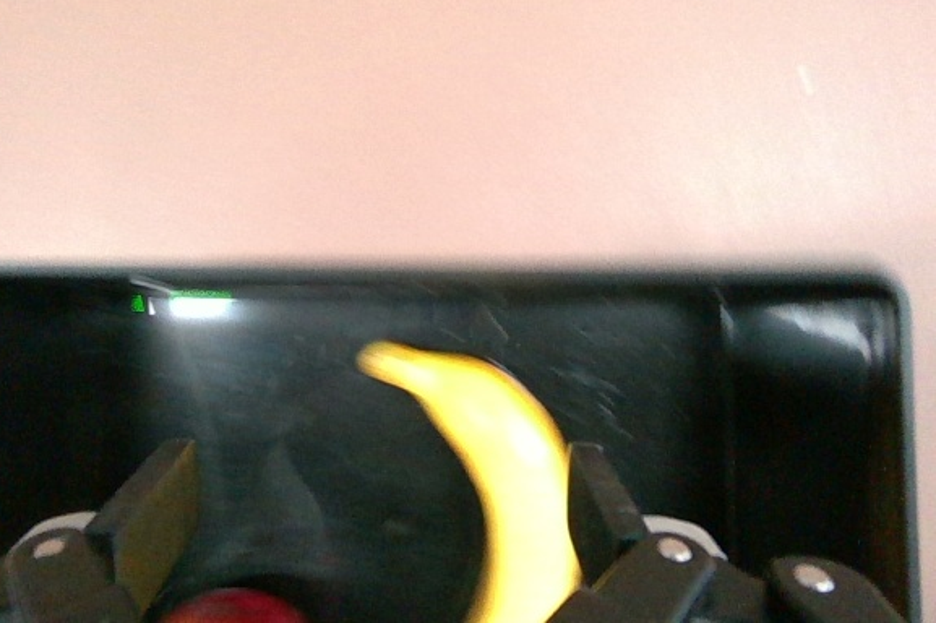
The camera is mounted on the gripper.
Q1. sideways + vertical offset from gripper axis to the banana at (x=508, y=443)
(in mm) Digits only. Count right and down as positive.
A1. [46, 30]

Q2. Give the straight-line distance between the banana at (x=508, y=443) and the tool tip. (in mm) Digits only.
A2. 107

